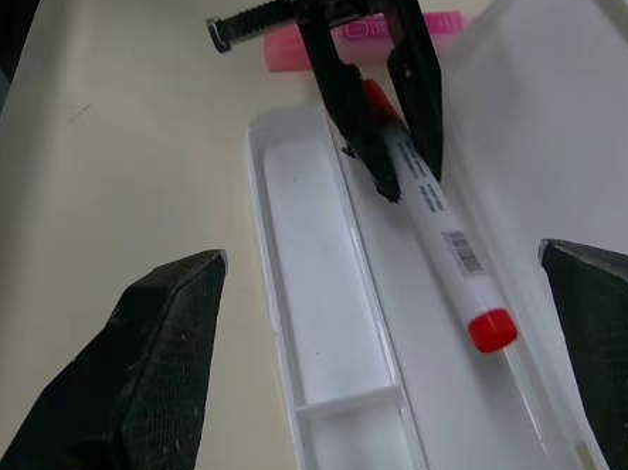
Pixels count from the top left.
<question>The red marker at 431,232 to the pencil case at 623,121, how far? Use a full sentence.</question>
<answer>As the crow flies, the red marker at 431,232 to the pencil case at 623,121 is 7.3 cm.</answer>
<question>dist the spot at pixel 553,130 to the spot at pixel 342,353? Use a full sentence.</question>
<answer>Measured point to point, the spot at pixel 553,130 and the spot at pixel 342,353 are 11.5 cm apart.</answer>
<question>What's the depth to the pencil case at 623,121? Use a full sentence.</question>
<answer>The range from the camera to the pencil case at 623,121 is 17.5 cm.</answer>
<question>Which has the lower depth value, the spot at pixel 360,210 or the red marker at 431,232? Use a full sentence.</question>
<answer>Between the spot at pixel 360,210 and the red marker at 431,232, the lens is nearest to the red marker at 431,232.</answer>
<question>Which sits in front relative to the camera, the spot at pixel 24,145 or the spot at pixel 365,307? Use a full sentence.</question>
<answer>Of the two, the spot at pixel 24,145 and the spot at pixel 365,307, the one nearest the camera is the spot at pixel 365,307.</answer>
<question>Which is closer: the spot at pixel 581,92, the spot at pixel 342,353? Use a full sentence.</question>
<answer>The nearer to the camera, of the spot at pixel 581,92 and the spot at pixel 342,353, is the spot at pixel 581,92.</answer>
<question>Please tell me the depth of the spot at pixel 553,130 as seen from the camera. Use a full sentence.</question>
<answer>The estimated depth of the spot at pixel 553,130 from the camera is 20.0 cm.</answer>
